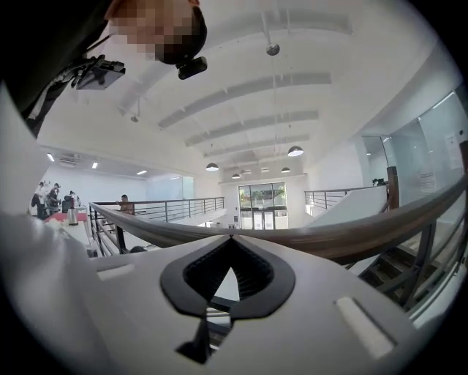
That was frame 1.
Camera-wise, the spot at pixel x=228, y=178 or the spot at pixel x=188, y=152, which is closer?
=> spot at pixel x=188, y=152
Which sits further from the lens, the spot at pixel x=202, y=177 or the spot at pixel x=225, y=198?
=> spot at pixel x=225, y=198
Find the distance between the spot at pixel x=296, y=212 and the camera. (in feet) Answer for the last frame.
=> 18.8
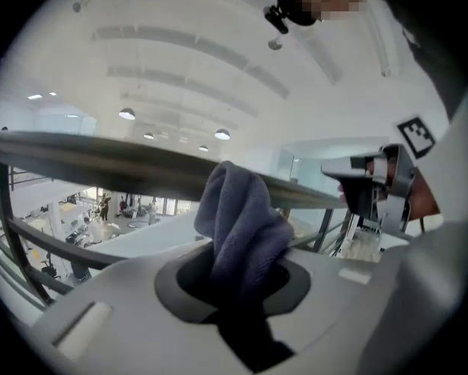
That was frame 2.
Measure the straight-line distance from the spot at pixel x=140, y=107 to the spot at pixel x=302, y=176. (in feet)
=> 21.5
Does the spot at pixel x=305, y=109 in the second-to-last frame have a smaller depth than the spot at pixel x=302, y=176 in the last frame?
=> Yes
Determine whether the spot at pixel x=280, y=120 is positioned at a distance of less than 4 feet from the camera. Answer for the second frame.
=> No
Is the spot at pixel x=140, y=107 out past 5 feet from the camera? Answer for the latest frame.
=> Yes
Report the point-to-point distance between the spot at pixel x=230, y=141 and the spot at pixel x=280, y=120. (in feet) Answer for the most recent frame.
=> 9.3
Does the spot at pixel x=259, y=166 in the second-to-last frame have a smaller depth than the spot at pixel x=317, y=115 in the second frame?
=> No
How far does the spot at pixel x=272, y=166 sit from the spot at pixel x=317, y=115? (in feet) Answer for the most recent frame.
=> 5.4
